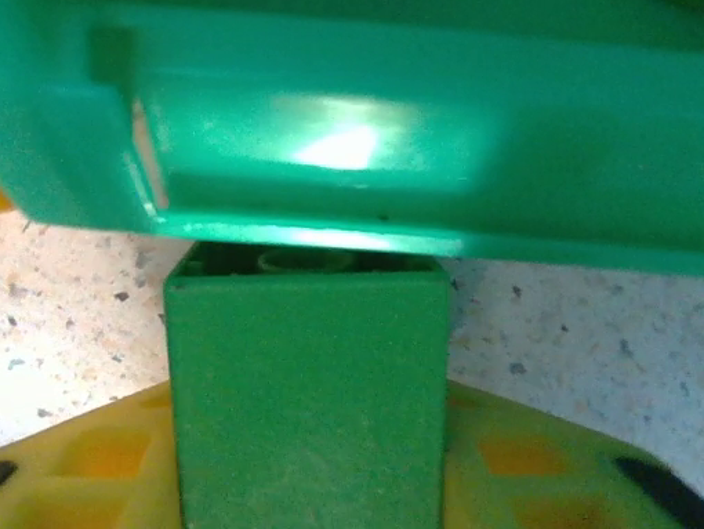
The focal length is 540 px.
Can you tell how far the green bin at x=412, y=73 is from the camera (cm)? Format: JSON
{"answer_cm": 4}
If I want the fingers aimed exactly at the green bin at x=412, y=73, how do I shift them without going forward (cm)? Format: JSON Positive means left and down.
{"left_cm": -1, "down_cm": -6}
